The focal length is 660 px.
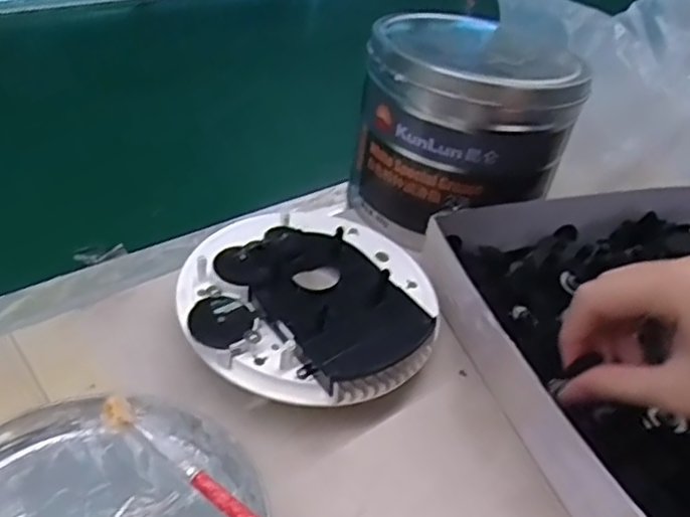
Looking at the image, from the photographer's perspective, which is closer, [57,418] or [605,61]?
[57,418]

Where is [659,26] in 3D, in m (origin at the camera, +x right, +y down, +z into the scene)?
(0.240, -0.177, 0.505)

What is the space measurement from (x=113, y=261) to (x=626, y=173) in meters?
0.327

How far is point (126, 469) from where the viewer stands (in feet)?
0.843

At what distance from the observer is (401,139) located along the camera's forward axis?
1.208 feet

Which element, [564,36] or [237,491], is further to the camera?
[564,36]

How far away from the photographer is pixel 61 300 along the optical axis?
0.339 meters

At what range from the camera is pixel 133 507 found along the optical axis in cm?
24.5

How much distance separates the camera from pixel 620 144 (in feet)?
1.381

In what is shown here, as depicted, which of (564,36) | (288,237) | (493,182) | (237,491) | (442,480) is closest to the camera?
(237,491)

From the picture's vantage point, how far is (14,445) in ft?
0.871

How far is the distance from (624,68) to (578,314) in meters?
0.192

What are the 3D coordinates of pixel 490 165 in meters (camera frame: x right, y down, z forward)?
(0.079, -0.051, 0.359)

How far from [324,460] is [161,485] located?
6.6 cm

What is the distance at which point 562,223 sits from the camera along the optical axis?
0.405m

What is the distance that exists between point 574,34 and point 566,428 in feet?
0.852

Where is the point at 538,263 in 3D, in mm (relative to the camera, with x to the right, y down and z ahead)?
(111, 3, 378)

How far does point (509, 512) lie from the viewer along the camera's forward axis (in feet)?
0.908

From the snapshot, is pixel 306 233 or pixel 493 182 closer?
pixel 306 233

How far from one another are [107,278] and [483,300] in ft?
0.653

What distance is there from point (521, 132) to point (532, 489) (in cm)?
17.9

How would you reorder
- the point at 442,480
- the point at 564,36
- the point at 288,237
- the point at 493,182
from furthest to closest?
the point at 564,36
the point at 493,182
the point at 288,237
the point at 442,480

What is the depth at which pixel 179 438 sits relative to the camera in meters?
0.267
